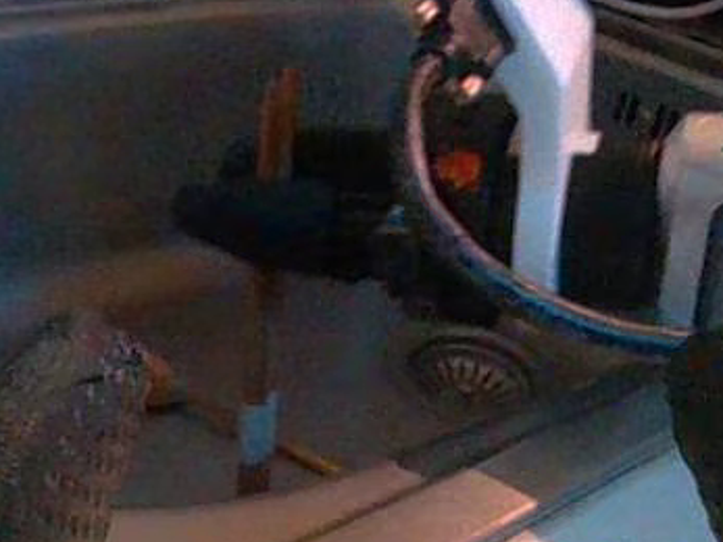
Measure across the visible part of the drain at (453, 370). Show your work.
Real size: about 8.3 cm
Opposite edges: (409, 374), (530, 365)
Size in pixels = sqrt((530 - 409)^2 + (374 - 365)^2) = 121 px
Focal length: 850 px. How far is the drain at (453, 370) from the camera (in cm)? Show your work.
Distance from the camera = focal length * real size / size in pixels = 850 * 8.3 / 121 = 58.3 cm
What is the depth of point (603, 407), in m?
0.224
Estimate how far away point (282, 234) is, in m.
0.230
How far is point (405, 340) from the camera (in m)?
0.563
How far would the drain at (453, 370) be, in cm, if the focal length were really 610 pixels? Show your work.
Distance from the camera = focal length * real size / size in pixels = 610 * 8.3 / 121 = 41.8 cm
